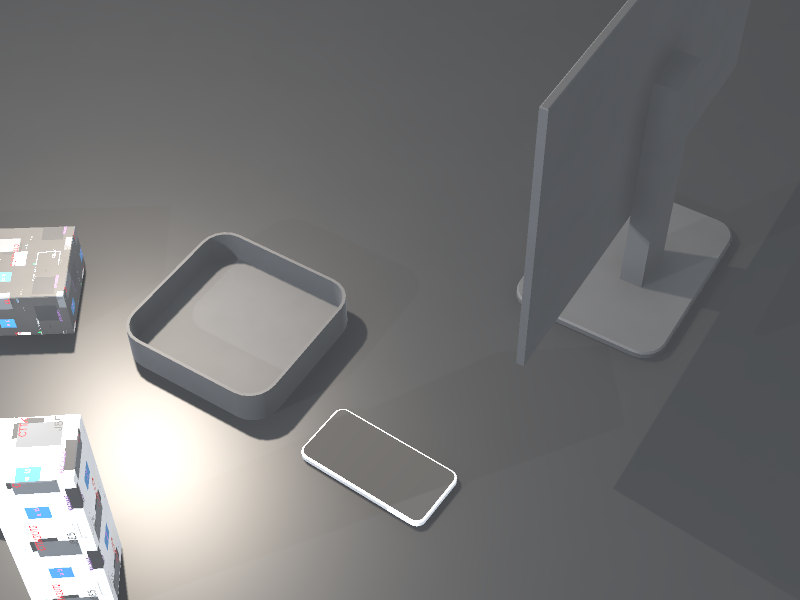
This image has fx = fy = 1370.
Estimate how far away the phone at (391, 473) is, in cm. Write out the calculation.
True span: about 14.2 cm
Endpoints: (319, 429), (440, 503)
Span in the image = sqrt((440 - 319)^2 + (503 - 429)^2) = 142 px
Depth = focal length * true span / span in the image = 1370 * 14.2 / 142 = 137.0 cm
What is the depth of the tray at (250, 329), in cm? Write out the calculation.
True span: about 18.7 cm
Endpoints: (161, 282), (315, 364)
Span in the image = sqrt((315 - 161)^2 + (364 - 282)^2) = 174 px
Depth = focal length * true span / span in the image = 1370 * 18.7 / 174 = 147.2 cm
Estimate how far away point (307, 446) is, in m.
1.32
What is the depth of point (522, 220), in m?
1.53
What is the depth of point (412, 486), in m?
1.29
